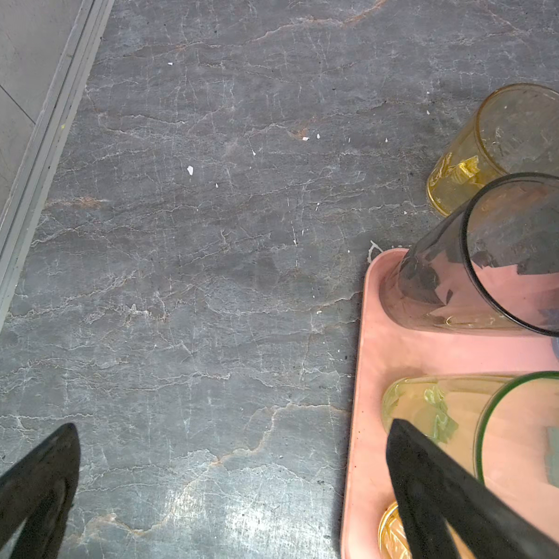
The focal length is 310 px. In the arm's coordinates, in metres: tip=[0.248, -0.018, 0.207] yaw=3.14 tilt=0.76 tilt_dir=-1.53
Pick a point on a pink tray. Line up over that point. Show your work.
Pink tray: pixel (398, 352)
Spot straight below the gripper: (241, 393)
Gap right in the picture ≈ 0.142 m
Gap up in the picture ≈ 0.032 m
Picture right, in the arm's axes = (cos(yaw), sin(yaw)) = (cos(3.14), sin(3.14)) = (-1.000, 0.002)
Picture up, in the arm's axes = (-sin(yaw), cos(yaw)) = (-0.002, -1.000)
Move = gap right × picture right + gap up × picture up = 0.142 × (-1.000, 0.002) + 0.032 × (-0.002, -1.000) = (-0.142, -0.032) m
New position = tip + move = (0.248, -0.018) + (-0.142, -0.032) = (0.106, -0.050) m
Distance to move = √((-0.142)² + (-0.032)²) = 0.146 m
Lined up before the move (within 0.02 m)? 0.146 ≥ 0.02, so no
